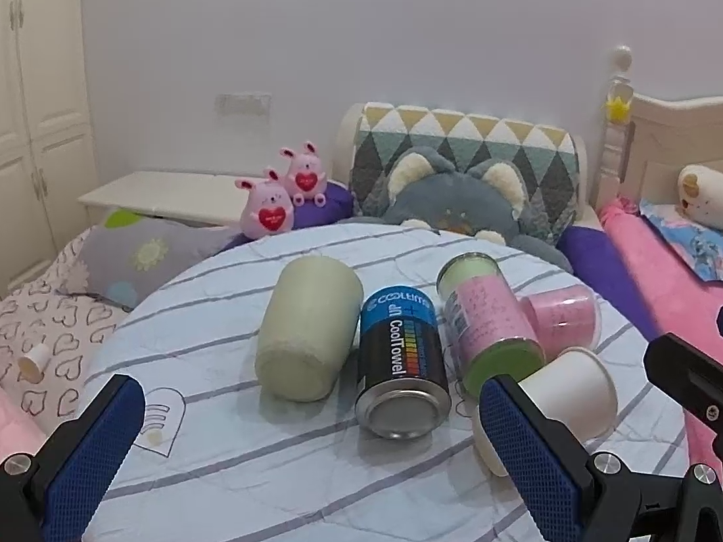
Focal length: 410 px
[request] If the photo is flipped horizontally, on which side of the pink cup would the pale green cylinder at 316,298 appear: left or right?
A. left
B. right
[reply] B.
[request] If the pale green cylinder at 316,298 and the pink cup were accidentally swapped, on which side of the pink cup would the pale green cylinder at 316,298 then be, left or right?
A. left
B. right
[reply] B.
